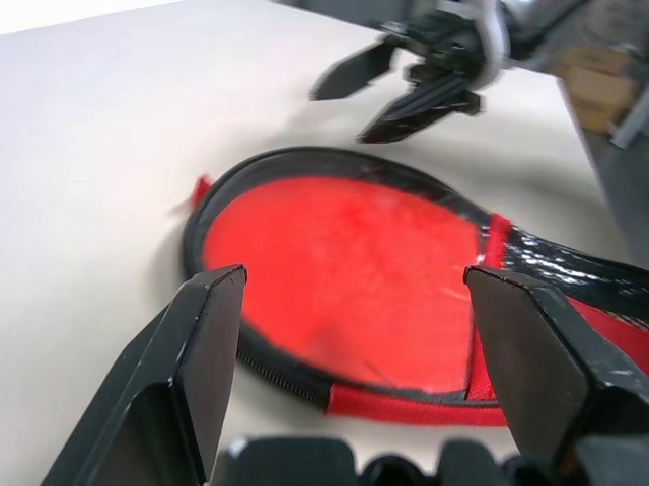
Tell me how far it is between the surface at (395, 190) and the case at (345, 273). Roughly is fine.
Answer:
approximately 4 inches
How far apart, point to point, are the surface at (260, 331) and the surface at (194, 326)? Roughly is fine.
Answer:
approximately 4 inches
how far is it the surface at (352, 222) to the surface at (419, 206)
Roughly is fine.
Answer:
approximately 2 inches
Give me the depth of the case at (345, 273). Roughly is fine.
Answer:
approximately 8 inches
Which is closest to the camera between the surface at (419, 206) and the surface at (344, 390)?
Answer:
the surface at (344, 390)
